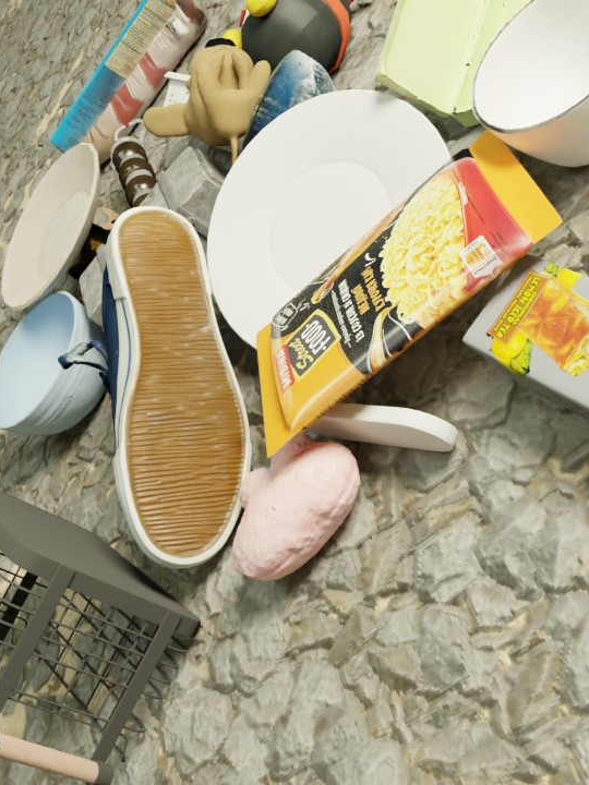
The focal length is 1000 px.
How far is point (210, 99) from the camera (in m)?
0.811
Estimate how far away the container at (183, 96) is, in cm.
98.2
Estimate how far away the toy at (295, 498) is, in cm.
67.6
